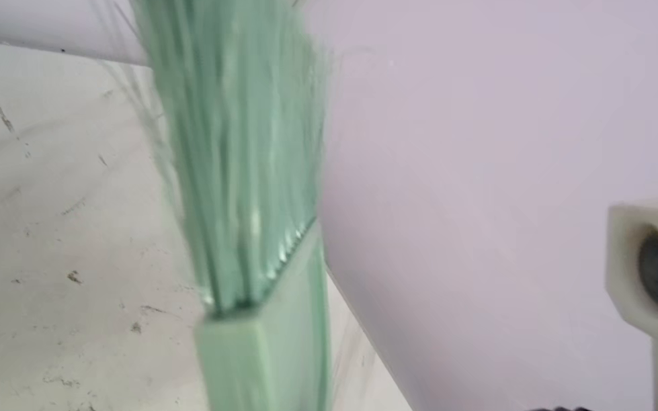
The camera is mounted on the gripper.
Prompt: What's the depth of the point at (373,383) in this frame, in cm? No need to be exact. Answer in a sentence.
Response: The range from the camera to the point at (373,383) is 48 centimeters.

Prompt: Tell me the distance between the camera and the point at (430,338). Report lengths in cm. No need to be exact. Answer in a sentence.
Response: The point at (430,338) sits 56 centimeters from the camera.

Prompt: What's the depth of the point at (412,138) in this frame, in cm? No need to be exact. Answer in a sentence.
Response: The distance between the lens and the point at (412,138) is 55 centimeters.

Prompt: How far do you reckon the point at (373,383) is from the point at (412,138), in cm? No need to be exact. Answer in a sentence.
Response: The actual distance between the point at (373,383) and the point at (412,138) is close to 27 centimeters.

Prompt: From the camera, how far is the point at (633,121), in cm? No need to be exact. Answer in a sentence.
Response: In camera coordinates, the point at (633,121) has a depth of 44 centimeters.

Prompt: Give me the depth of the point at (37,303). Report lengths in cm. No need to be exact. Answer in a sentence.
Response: Relative to the camera, the point at (37,303) sits at a depth of 29 centimeters.

